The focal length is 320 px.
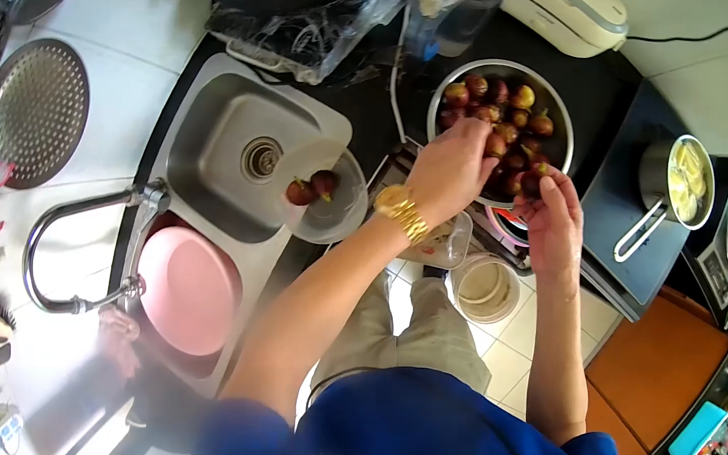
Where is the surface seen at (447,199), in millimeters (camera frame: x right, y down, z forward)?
(93, -32, 343)

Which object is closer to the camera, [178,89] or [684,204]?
[684,204]

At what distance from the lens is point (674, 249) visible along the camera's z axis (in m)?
0.443

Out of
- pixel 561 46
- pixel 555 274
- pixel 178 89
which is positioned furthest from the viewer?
pixel 178 89

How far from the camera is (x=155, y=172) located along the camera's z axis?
580 mm

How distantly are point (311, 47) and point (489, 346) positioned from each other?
1.496 m

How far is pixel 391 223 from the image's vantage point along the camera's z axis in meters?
0.340

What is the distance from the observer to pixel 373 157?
0.532m

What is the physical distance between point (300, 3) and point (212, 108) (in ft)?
1.132

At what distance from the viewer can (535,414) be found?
1.114 feet

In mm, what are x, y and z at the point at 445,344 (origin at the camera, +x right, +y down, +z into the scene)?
(162, 234, 585)

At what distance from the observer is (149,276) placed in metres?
0.650

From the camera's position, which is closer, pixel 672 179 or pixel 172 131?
pixel 672 179

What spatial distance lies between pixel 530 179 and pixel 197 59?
0.662 meters

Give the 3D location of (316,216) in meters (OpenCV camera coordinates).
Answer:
(-0.082, -0.020, 0.544)

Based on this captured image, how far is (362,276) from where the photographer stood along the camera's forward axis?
1.101ft

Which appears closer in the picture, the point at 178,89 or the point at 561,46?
the point at 561,46

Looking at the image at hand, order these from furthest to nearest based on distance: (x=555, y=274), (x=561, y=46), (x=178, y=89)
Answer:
1. (x=178, y=89)
2. (x=561, y=46)
3. (x=555, y=274)

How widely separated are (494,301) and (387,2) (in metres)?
1.266

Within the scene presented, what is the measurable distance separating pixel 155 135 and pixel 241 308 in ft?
1.402

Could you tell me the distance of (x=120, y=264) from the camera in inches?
24.30

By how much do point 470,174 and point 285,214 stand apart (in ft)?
1.031

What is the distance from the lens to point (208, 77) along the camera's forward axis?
536mm
